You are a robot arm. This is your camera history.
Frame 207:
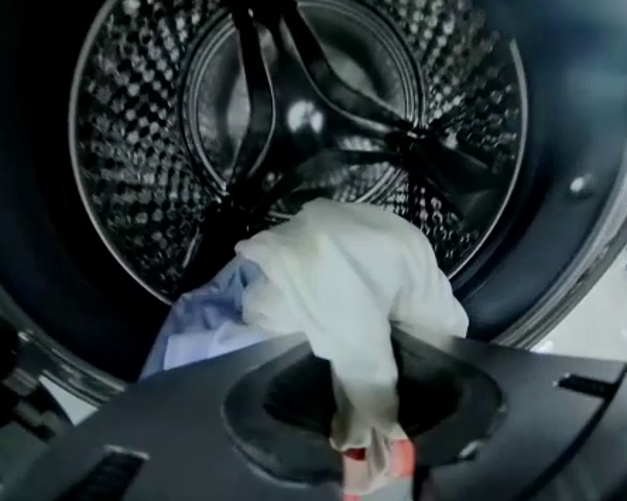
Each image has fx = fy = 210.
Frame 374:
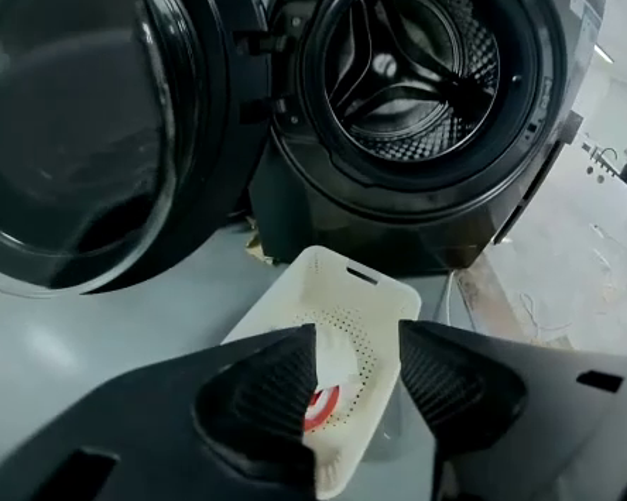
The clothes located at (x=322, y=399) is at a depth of 344 millimeters.
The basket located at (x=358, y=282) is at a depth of 431 millimeters.
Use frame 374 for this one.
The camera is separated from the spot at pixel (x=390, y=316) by 378 millimeters.
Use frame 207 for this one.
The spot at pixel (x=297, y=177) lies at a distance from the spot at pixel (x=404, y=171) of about 237 millimeters.
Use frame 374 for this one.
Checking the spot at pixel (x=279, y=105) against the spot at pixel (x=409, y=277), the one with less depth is the spot at pixel (x=279, y=105).
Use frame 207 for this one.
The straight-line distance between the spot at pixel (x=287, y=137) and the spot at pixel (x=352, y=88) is 165 millimeters.
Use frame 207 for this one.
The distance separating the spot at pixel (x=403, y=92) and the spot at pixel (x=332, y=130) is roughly 169 millimeters.
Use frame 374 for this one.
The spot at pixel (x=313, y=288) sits 460 millimeters from the camera.
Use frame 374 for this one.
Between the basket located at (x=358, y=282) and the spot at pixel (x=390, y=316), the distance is 94 millimeters.
